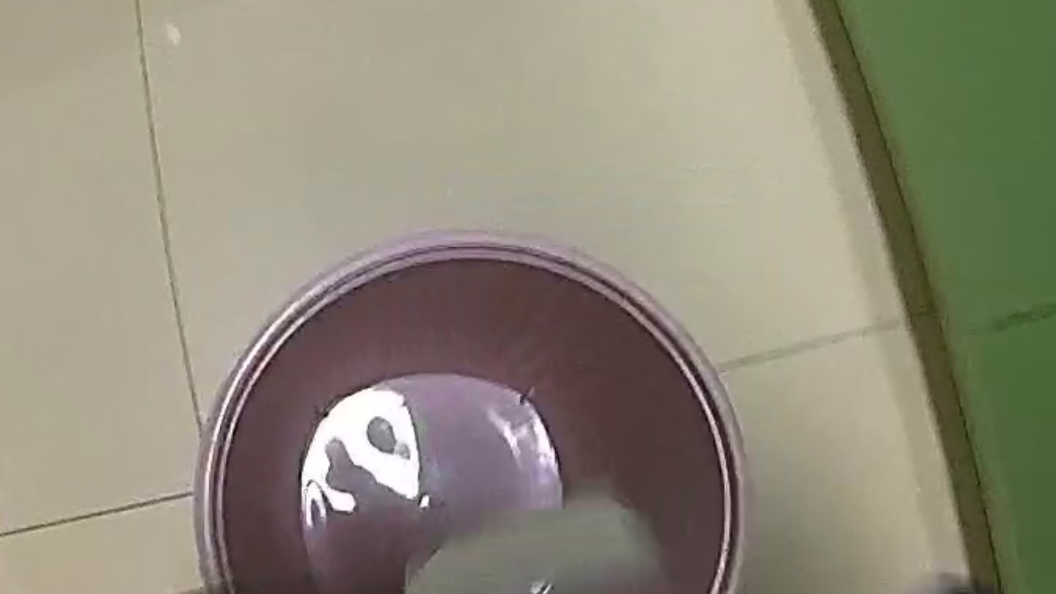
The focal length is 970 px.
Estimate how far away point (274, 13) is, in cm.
57.7
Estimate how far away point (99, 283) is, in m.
0.526
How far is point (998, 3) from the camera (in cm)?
48.0
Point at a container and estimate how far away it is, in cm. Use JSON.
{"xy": [470, 508], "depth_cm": 45.8}
